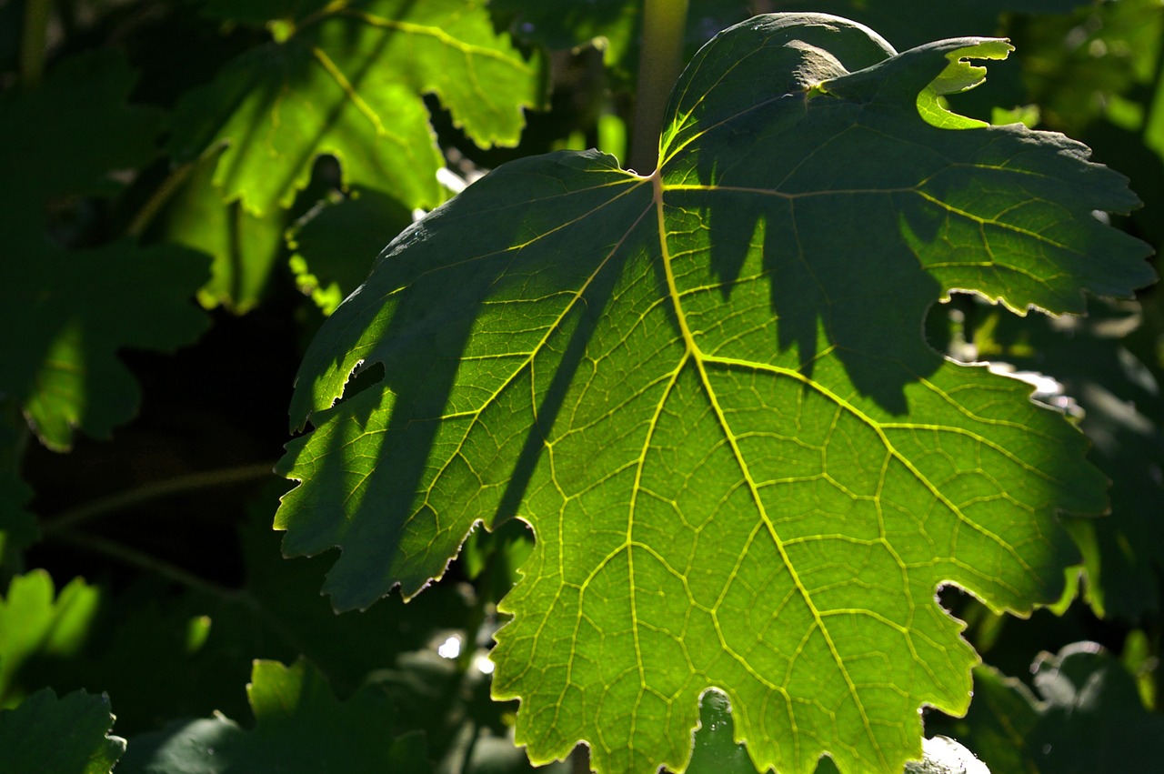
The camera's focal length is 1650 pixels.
Quick check: width of the vine stem located at (155, 492) (metres)?
0.004 metres
What's the as-the-crow-flies distance from the grape leaf located at (223, 237) to the vine stem located at (155, 492) (metres)?
0.064 metres
what depth is the grape leaf located at (223, 237) at
Use metres.
0.382 metres
How far off is the vine stem located at (155, 492) from whoever took this picture (metres)?
0.395 metres
